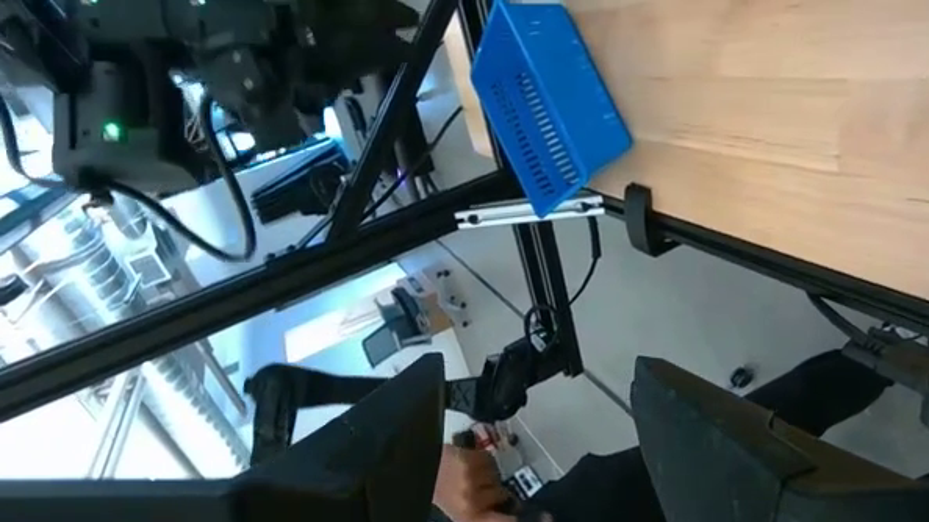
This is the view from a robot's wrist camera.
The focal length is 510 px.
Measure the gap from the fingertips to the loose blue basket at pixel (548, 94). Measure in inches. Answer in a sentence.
The distance separating the loose blue basket at pixel (548, 94) from the fingertips is 12.5 in.
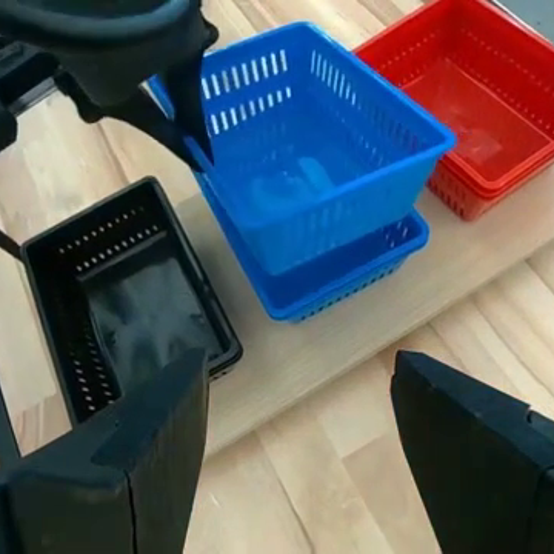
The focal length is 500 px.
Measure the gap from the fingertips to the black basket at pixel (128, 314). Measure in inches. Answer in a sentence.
The distance separating the black basket at pixel (128, 314) from the fingertips is 12.1 in.
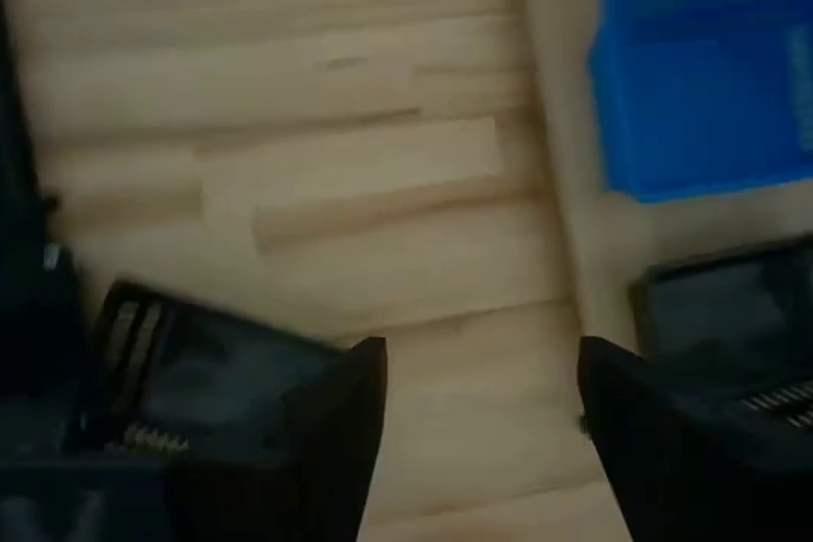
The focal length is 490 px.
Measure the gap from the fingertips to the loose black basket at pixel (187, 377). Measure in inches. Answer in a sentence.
The distance separating the loose black basket at pixel (187, 377) from the fingertips is 10.6 in.
